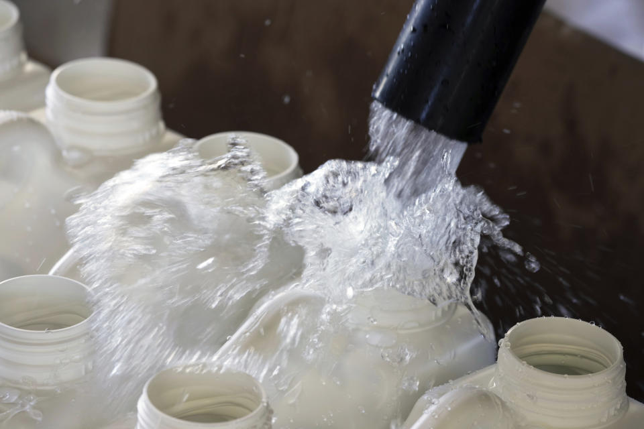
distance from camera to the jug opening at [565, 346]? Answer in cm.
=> 58.3cm
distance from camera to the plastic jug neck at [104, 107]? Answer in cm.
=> 74.2cm
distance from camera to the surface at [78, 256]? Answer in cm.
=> 64.9cm
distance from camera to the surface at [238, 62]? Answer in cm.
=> 92.7cm
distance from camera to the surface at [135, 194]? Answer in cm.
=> 66.8cm
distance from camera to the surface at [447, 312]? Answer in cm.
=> 61.8cm
